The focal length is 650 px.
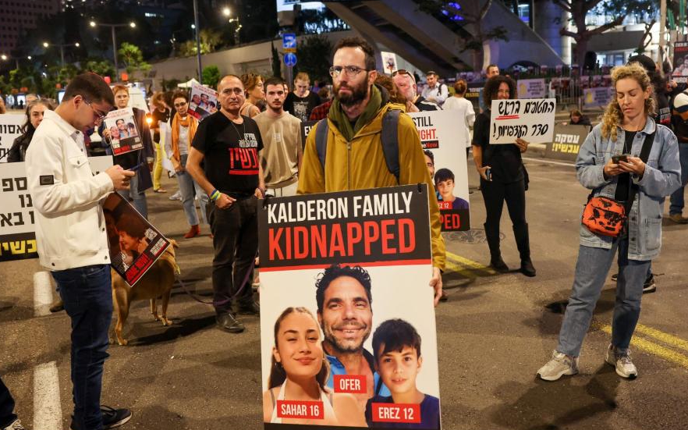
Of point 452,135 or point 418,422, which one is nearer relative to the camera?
point 418,422

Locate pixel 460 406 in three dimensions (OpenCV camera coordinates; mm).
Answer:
(767, 1261, 4272)

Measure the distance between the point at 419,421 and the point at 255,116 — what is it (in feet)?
15.9

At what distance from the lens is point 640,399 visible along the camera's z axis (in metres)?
4.26

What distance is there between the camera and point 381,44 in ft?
176

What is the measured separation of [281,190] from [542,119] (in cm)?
311

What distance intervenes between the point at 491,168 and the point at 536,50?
2009 inches

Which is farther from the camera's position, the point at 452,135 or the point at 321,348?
the point at 452,135

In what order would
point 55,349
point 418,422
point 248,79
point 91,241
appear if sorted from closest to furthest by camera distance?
point 418,422 < point 91,241 < point 55,349 < point 248,79

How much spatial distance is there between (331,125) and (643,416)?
105 inches

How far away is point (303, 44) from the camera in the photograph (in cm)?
5713

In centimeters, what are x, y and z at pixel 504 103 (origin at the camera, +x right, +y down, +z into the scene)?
(172, -120, 700)

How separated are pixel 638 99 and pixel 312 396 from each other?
2.92 meters

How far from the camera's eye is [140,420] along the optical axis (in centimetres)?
437

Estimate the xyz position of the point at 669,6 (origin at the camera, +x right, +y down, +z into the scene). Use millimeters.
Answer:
(13645, -8725, 27256)

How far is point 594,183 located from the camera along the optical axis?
4.41 metres

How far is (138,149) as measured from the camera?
26.5 ft

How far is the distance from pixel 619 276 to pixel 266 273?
8.84 ft

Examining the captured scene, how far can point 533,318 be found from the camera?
586cm

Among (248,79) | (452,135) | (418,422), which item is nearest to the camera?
(418,422)

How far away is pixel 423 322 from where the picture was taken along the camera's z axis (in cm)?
277

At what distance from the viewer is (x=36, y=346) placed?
5.84 m

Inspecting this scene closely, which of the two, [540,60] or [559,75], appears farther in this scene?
[540,60]
